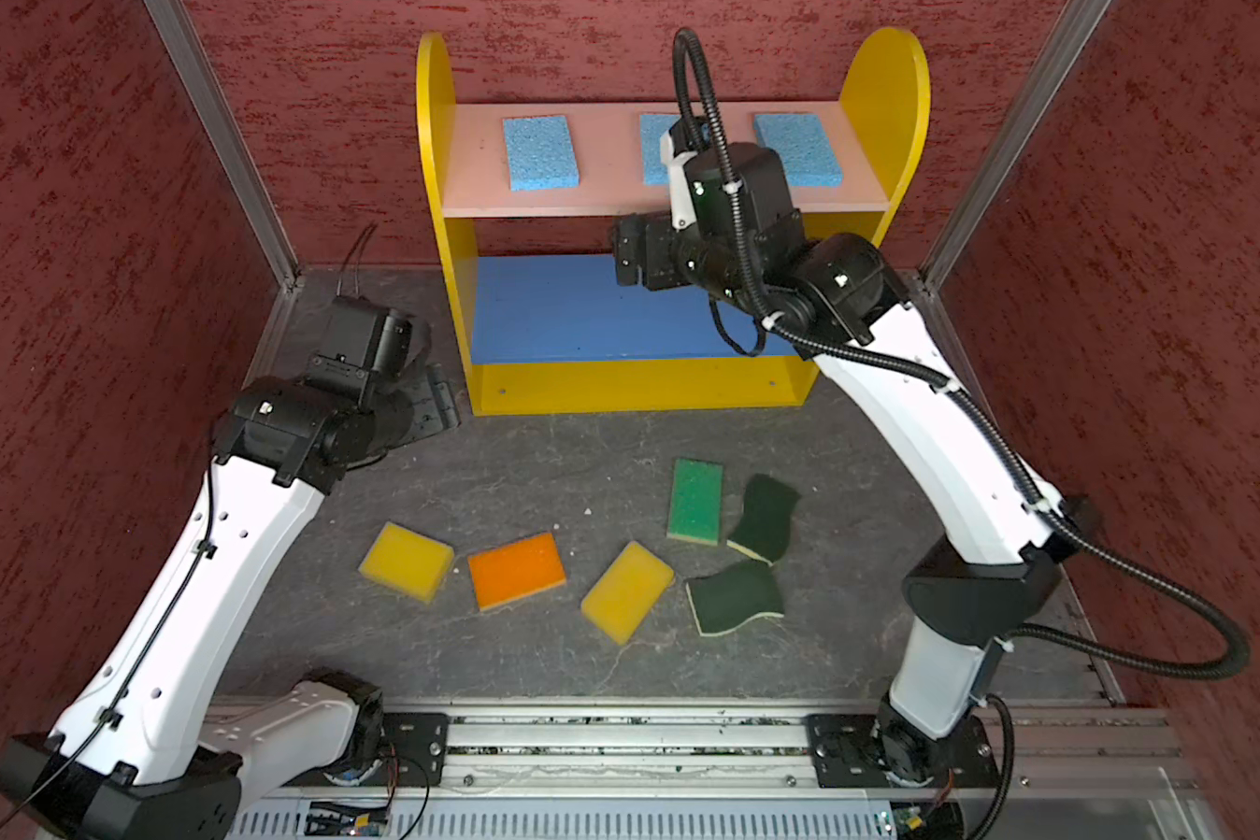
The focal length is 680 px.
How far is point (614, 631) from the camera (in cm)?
83.5
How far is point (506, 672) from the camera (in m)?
0.82
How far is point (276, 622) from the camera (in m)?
0.86
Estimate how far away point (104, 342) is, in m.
0.80
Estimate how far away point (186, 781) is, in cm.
40.0
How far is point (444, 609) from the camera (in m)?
0.86
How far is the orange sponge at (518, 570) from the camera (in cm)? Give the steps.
Actual size ≈ 12.3 cm
Edges: (471, 583), (564, 558)
Size in the image = √((564 - 471)² + (583 - 558)²) = 96 px
Distance = focal length · actual size / size in the image = 680 · 12.3 / 96 = 87.1 cm
